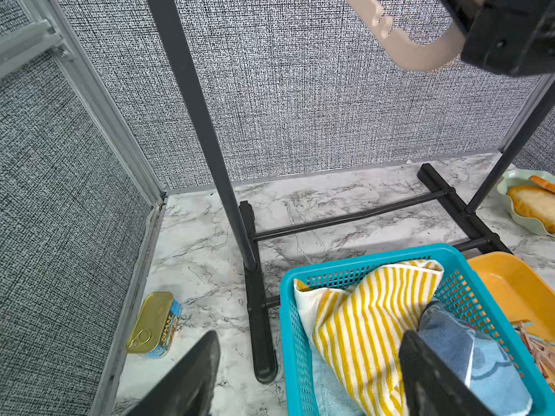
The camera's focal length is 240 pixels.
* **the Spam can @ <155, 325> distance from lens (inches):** 16.2
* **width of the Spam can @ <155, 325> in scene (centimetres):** 6.7
